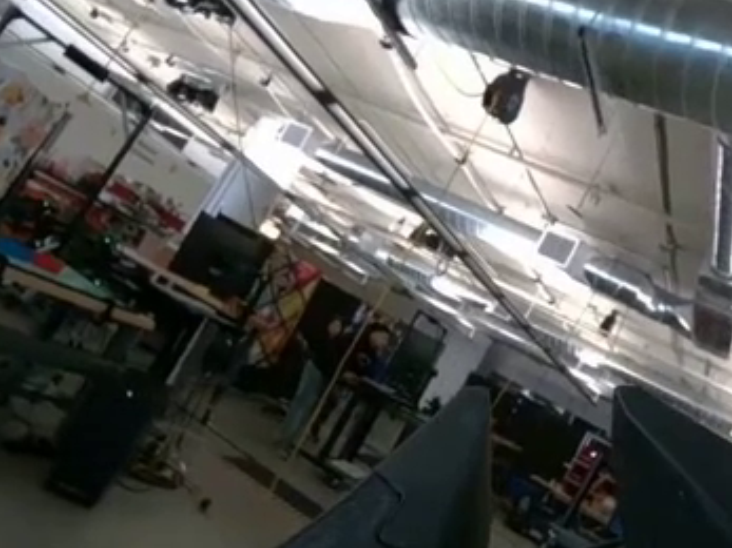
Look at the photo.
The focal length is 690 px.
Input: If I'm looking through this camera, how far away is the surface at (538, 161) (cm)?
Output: 443.6
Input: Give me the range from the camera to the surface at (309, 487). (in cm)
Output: 532.6
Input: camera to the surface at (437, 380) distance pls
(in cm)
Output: 555.6
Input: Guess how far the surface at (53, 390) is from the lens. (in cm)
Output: 399.9
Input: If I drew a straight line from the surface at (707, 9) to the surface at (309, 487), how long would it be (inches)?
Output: 171.1
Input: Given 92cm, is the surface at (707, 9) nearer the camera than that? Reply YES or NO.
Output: NO
